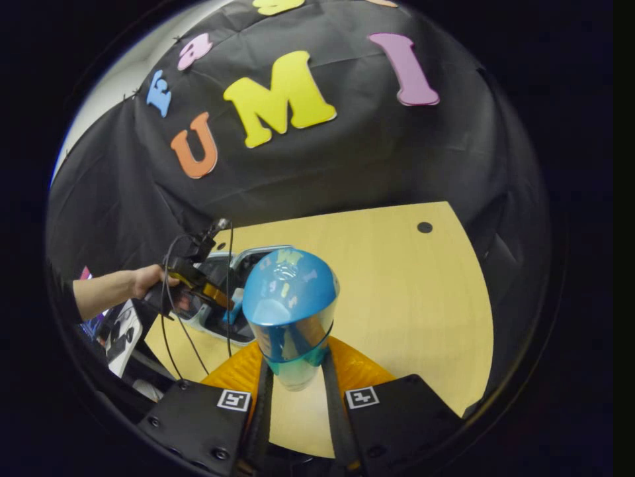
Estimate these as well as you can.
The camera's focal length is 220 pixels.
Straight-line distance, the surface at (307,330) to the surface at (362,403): 44 mm.
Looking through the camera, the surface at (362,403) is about 61 mm away.
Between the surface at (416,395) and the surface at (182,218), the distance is 1091 mm.
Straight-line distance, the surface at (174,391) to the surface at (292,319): 67 mm.
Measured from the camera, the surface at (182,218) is 894 mm away.
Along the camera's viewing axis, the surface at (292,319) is 66 mm out.
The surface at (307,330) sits 72 mm from the camera.
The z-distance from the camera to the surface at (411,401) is 58 mm.
